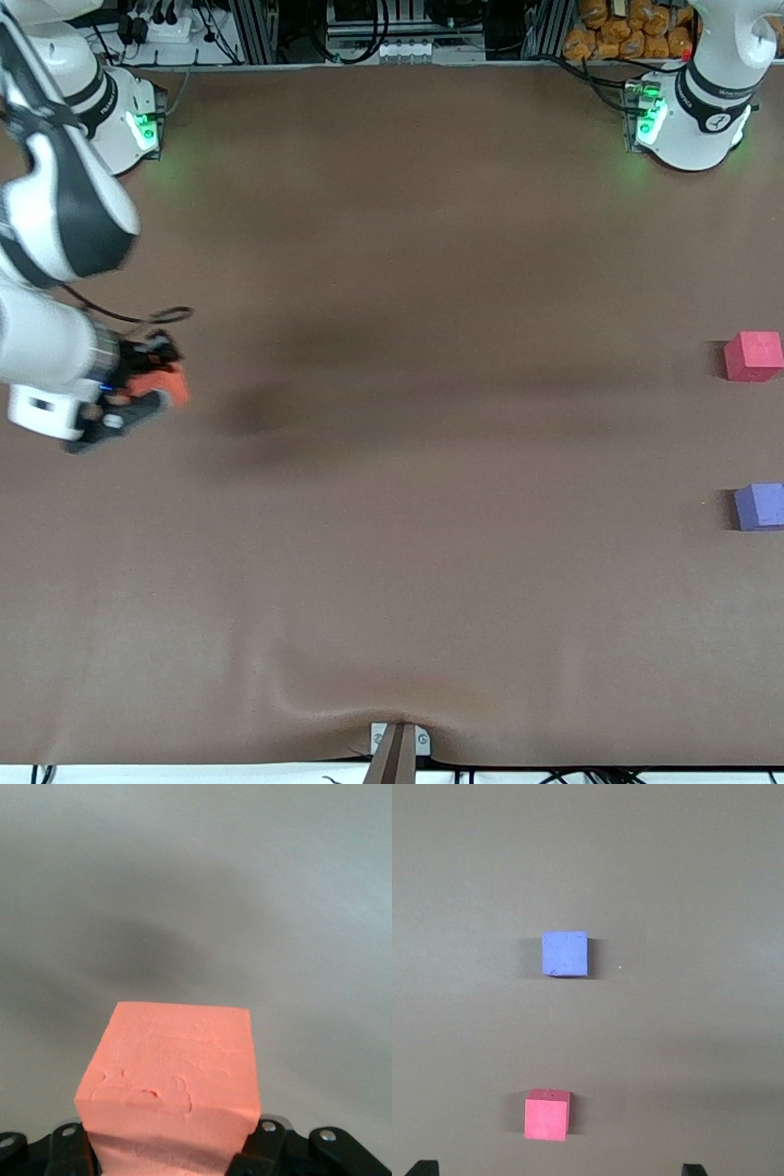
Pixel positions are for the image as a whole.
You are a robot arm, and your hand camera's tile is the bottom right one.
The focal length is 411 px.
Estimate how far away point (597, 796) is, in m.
0.599
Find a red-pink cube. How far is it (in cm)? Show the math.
Pixel: (549, 1116)
Edges: (544, 1140), (549, 1089)
Size in the image = sqrt((549 - 544)**2 + (1140 - 1089)**2) = 51 px
Real size ~ 7.8 cm
Distance from the camera = focal length * real size / size in the image = 411 * 7.8 / 51 = 62.9 cm
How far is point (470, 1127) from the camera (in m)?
0.653
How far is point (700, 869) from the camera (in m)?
0.605
